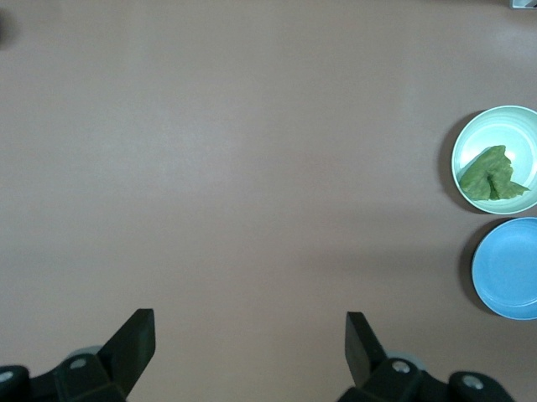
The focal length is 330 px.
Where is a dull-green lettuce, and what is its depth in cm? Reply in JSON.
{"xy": [485, 180], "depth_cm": 60.6}
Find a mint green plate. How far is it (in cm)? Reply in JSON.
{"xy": [509, 126], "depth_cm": 60.3}
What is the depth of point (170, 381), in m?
0.653
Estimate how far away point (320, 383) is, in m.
0.650
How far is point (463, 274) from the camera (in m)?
0.634
